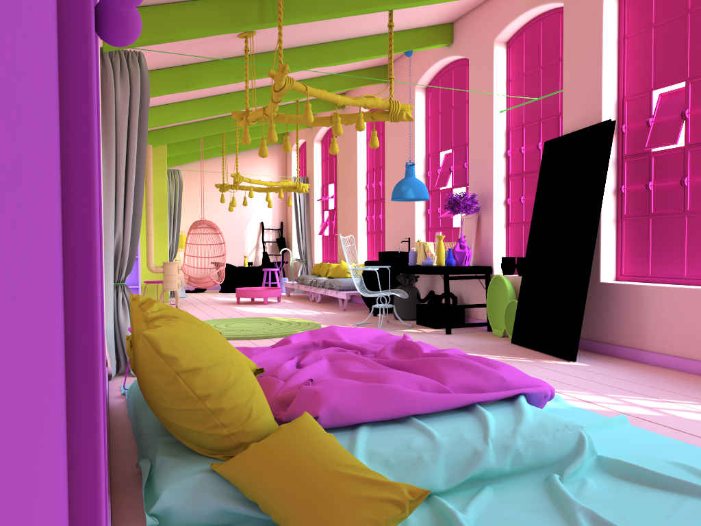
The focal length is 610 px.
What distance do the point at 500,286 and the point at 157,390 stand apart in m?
5.56

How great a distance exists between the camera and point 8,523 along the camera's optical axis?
6.9 inches

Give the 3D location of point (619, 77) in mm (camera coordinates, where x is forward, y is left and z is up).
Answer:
(5909, -2622, 1871)

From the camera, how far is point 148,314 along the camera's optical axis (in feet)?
8.50

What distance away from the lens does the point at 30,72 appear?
0.82 feet

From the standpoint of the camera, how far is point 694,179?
5200mm

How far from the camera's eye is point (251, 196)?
10.7m

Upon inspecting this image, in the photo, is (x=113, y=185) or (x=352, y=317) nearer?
(x=113, y=185)

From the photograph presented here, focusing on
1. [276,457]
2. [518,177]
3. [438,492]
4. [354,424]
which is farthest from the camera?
[518,177]

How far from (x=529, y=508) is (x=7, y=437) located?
256cm

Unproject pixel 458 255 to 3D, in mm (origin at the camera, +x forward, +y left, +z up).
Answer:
(7563, -1343, 185)

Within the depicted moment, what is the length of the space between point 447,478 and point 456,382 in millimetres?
647

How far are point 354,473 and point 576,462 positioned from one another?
1.20 m

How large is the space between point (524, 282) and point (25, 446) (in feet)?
21.8

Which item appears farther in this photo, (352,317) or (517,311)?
(352,317)

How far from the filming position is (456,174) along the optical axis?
8.70 m

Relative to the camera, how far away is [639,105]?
5.72 meters

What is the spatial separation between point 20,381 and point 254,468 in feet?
6.92

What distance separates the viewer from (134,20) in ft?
1.78

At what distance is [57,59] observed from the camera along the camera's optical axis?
40 centimetres

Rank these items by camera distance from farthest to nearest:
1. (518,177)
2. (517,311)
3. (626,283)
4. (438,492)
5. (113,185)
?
(518,177) → (517,311) → (626,283) → (113,185) → (438,492)

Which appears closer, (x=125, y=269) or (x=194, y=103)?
(x=125, y=269)

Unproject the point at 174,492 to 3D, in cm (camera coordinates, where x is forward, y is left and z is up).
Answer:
(221, 64, -81)
